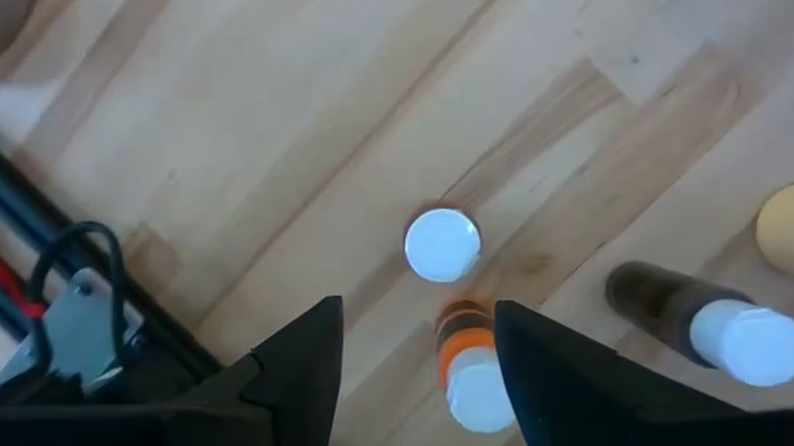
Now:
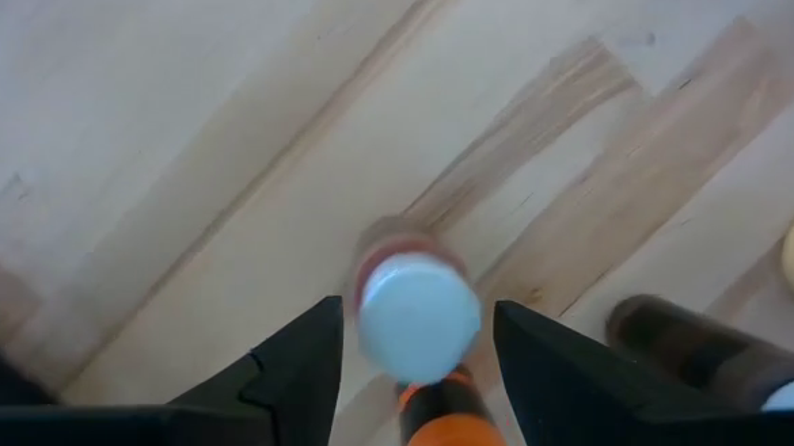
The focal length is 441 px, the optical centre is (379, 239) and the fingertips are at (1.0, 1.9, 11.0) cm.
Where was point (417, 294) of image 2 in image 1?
[440, 232]
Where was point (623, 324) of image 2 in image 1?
[619, 284]
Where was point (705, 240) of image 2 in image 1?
[688, 217]
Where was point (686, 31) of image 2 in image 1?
[663, 54]
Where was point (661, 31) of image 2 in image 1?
[643, 54]
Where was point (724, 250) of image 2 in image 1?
[705, 225]
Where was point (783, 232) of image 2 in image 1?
[756, 211]
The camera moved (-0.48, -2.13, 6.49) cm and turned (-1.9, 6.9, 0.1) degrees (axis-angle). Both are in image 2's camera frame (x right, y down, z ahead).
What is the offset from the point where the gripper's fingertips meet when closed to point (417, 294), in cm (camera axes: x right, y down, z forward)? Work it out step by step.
In image 1: (440, 232)
Lens distortion: small
Corrected for the turn = (440, 232) rotated by (1.9, -6.9, -0.1) degrees = (387, 217)
Parallax in y = 217 − 294 = -77 px
Pixels from centre = 217 − 239 = -22 px
Depth = (focal length × move down − pixels from centre × move ahead) / parallax = (441 × (-2.13) − (-22) × 6.49) / (-77) = (-939.33 − (-142.78)) / (-77) = -796.55 / (-77) = 10.3 cm
Right of the camera = (x − centre x) × depth / focal length = (417 − 379) × 10.3 / 441 = 0.9 cm
Down from the camera = (y − centre y) × depth / focal length = (294 − 239) × 10.3 / 441 = 1.3 cm
From the fingertips = (right, down, depth) − fingertips = (0.9, 1.3, 10.3) − (1.0, 1.9, 11.0) = (-0.1, -0.6, -0.7) cm
Between the fingers? yes
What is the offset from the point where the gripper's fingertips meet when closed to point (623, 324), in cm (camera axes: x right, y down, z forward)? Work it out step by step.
In image 1: (619, 284)
Lens distortion: small
Corrected for the turn = (619, 284) rotated by (1.9, -6.9, -0.1) degrees = (554, 267)
Parallax in x = 554 − 623 = -69 px
Pixels from centre = 554 − 379 = 175 px
Depth = (focal length × move right − pixels from centre × move ahead) / parallax = (441 × (-0.48) − 175 × 6.49) / (-69) = (-211.68 − 1135.75) / (-69) = -1347.43 / (-69) = 19.5 cm
Right of the camera = (x − centre x) × depth / focal length = (623 − 379) × 19.5 / 441 = 10.8 cm
Down from the camera = (y − centre y) × depth / focal length = (324 − 239) × 19.5 / 441 = 3.8 cm
From the fingertips = (right, down, depth) − fingertips = (10.8, 3.8, 19.5) − (1.0, 1.9, 11.0) = (9.8, 1.9, 8.5) cm
Between the fingers? no
